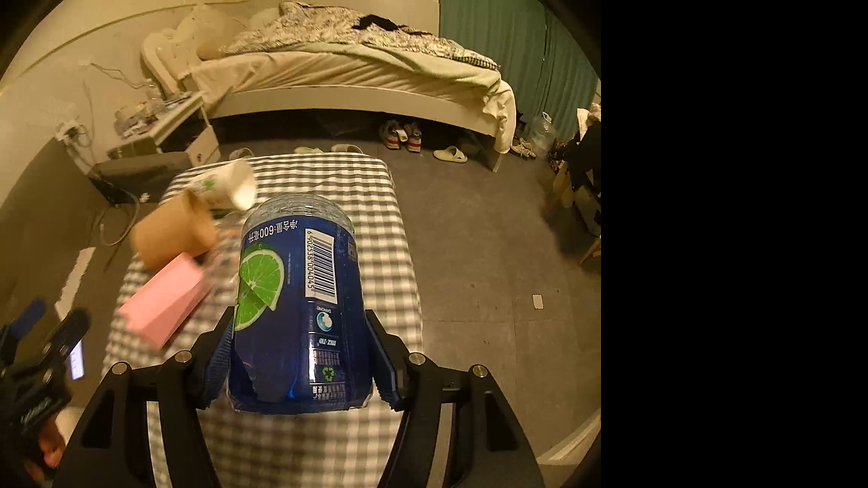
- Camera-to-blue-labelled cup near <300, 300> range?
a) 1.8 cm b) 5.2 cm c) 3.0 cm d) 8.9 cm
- d)
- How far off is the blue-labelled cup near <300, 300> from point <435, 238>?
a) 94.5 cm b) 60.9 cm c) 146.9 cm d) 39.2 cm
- a)
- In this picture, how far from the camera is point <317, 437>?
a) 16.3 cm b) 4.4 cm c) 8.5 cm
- a)
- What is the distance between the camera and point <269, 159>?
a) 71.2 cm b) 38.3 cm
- b)
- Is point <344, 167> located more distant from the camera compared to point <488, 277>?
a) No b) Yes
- a)
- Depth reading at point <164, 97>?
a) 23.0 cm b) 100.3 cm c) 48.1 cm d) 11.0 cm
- b)
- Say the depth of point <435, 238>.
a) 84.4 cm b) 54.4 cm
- a)
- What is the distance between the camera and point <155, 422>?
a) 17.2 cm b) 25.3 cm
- a)
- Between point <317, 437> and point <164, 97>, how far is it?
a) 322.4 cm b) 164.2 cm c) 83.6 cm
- b)
